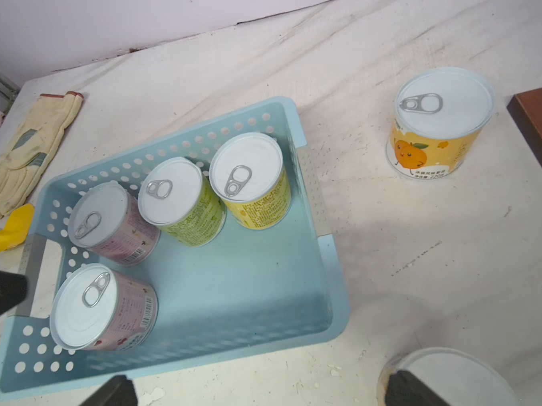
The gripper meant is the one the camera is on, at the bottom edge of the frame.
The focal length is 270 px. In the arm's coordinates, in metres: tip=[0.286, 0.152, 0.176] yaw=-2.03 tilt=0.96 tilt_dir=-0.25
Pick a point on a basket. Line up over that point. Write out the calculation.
Basket: at (211, 356)
Where the gripper would land: (312, 383)
Error right in the image ≈ -0.055 m
Error up in the image ≈ 0.015 m
Image right, in the arm's axes = (cos(yaw), sin(yaw)) = (cos(-2.03), sin(-2.03)) = (-0.443, -0.896)
Image up, in the arm's axes = (-sin(yaw), cos(yaw)) = (0.896, -0.443)
Move = error right × image right + error up × image up = -0.055 × (-0.443, -0.896) + 0.015 × (0.896, -0.443) = (0.038, 0.043) m
Goal = tip + move = (0.286, 0.152) + (0.038, 0.043) = (0.324, 0.195) m
Distance to move = √(0.038² + 0.043²) = 0.057 m
Already lined up (within 0.02 m)? 0.057 ≥ 0.02, so no
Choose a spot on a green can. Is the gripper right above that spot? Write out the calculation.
Green can: at (169, 190)
Where the gripper would land: (312, 383)
Error right in the image ≈ -0.124 m
Error up in the image ≈ 0.166 m
Image right, in the arm's axes = (cos(yaw), sin(yaw)) = (cos(-2.03), sin(-2.03)) = (-0.443, -0.896)
Image up, in the arm's axes = (-sin(yaw), cos(yaw)) = (0.896, -0.443)
Move = error right × image right + error up × image up = -0.124 × (-0.443, -0.896) + 0.166 × (0.896, -0.443) = (0.204, 0.038) m
Goal = tip + move = (0.286, 0.152) + (0.204, 0.038) = (0.490, 0.190) m
Distance to move = √(0.204² + 0.038²) = 0.208 m
Lined up (within 0.02 m)? 0.208 ≥ 0.02, so no
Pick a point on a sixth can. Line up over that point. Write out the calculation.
Sixth can: at (468, 381)
Where the gripper would land: (312, 383)
Error right in the image ≈ 0.094 m
Error up in the image ≈ 0.002 m
Image right, in the arm's axes = (cos(yaw), sin(yaw)) = (cos(-2.03), sin(-2.03)) = (-0.443, -0.896)
Image up, in the arm's axes = (-sin(yaw), cos(yaw)) = (0.896, -0.443)
Move = error right × image right + error up × image up = 0.094 × (-0.443, -0.896) + 0.002 × (0.896, -0.443) = (-0.040, -0.085) m
Goal = tip + move = (0.286, 0.152) + (-0.040, -0.085) = (0.246, 0.067) m
Distance to move = √((-0.040)² + (-0.085)²) = 0.094 m
Already lined up (within 0.02 m)? 0.094 ≥ 0.02, so no
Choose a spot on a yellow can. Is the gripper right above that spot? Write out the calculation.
Yellow can: at (247, 172)
Where the gripper would land: (312, 383)
Error right in the image ≈ -0.041 m
Error up in the image ≈ 0.171 m
Image right, in the arm's axes = (cos(yaw), sin(yaw)) = (cos(-2.03), sin(-2.03)) = (-0.443, -0.896)
Image up, in the arm's axes = (-sin(yaw), cos(yaw)) = (0.896, -0.443)
Move = error right × image right + error up × image up = -0.041 × (-0.443, -0.896) + 0.171 × (0.896, -0.443) = (0.171, -0.039) m
Goal = tip + move = (0.286, 0.152) + (0.171, -0.039) = (0.457, 0.113) m
Distance to move = √(0.171² + (-0.039)²) = 0.175 m
Lined up (within 0.02 m)? 0.175 ≥ 0.02, so no
